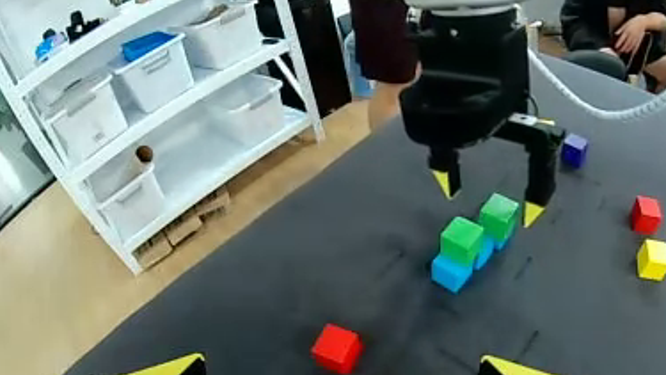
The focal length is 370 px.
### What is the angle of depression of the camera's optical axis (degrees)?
39 deg

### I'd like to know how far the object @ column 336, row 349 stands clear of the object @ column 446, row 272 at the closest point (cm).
9 centimeters

